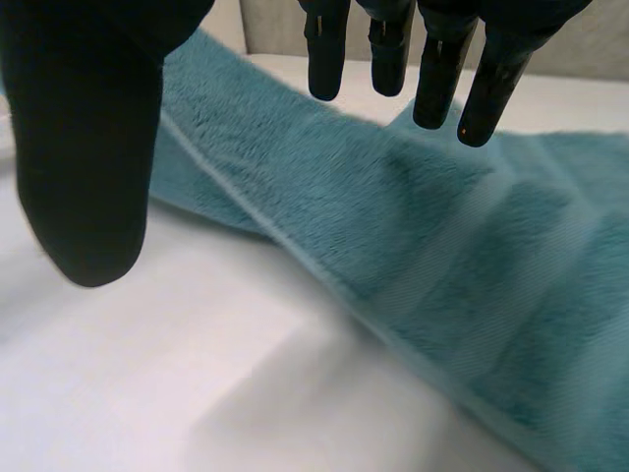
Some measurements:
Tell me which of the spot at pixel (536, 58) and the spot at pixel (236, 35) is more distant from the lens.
The spot at pixel (236, 35).
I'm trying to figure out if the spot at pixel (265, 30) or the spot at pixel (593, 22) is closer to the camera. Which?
The spot at pixel (593, 22).
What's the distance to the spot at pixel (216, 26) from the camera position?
88.7 cm.
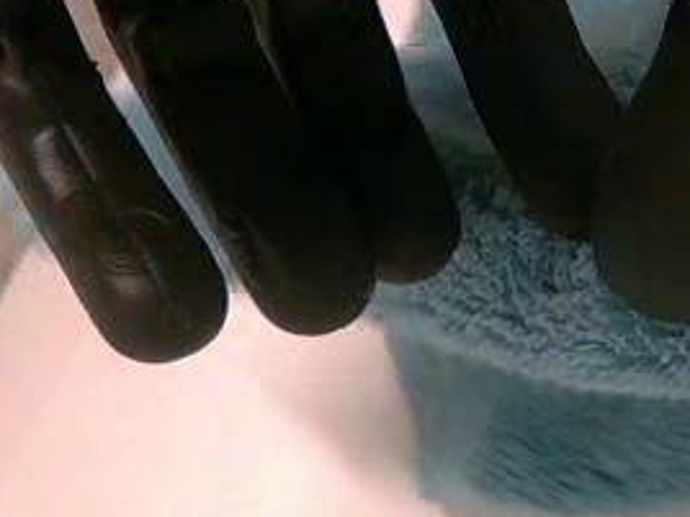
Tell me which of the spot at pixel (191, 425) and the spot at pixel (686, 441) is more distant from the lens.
The spot at pixel (191, 425).
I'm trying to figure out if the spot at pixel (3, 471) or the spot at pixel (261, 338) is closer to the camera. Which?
The spot at pixel (261, 338).
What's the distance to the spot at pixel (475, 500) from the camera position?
25.0 cm.
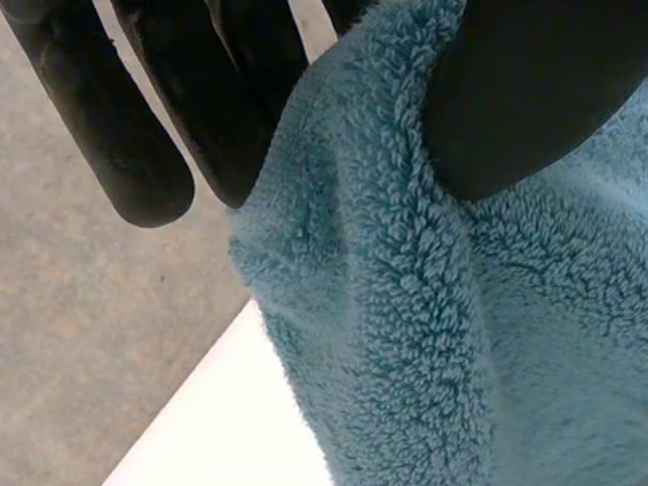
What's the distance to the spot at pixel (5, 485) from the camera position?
67.5 cm.
